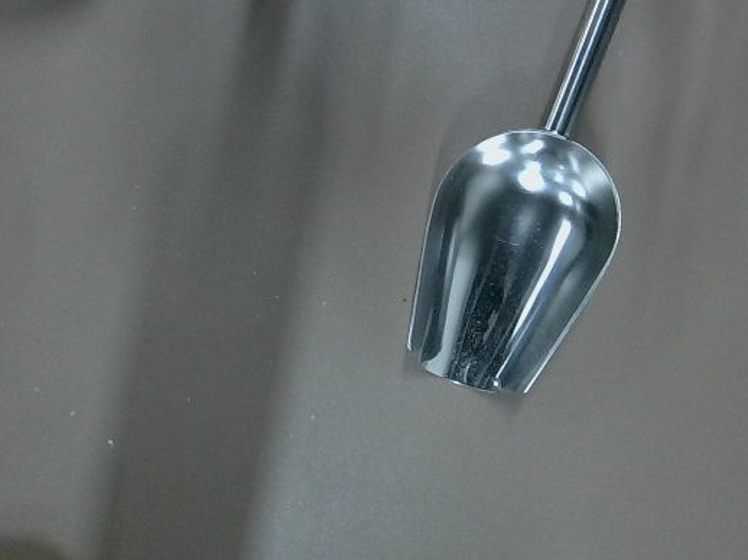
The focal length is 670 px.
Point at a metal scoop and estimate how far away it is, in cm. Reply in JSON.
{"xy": [524, 217], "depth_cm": 35.9}
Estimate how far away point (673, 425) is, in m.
0.381
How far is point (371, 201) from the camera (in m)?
0.384
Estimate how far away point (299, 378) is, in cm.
37.8
